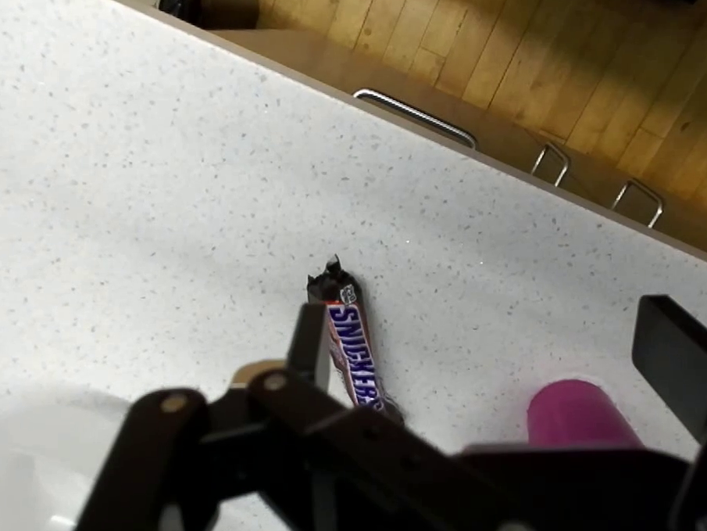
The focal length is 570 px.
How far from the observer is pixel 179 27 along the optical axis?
0.315 meters

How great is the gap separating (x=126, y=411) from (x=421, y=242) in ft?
0.810

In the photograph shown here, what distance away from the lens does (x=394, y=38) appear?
3.885ft

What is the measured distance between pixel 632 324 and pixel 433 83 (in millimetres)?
954

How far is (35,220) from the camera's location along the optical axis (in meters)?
0.368

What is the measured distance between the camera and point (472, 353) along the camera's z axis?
369 mm

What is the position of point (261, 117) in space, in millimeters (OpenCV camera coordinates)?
(-52, -84, 326)

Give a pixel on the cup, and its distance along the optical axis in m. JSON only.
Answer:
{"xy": [576, 417], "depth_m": 0.340}

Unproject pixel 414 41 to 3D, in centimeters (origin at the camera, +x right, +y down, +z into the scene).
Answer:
(12.6, -46.2, 118.1)

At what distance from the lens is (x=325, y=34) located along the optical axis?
1.199 meters

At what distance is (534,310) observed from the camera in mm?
352

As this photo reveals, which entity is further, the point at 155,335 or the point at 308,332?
the point at 155,335

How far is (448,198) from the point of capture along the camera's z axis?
33.1 centimetres

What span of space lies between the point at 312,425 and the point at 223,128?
0.265 metres

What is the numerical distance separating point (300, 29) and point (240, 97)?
0.970m

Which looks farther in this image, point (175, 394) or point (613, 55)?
point (613, 55)

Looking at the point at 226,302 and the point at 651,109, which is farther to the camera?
the point at 651,109

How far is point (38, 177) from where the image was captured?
356mm
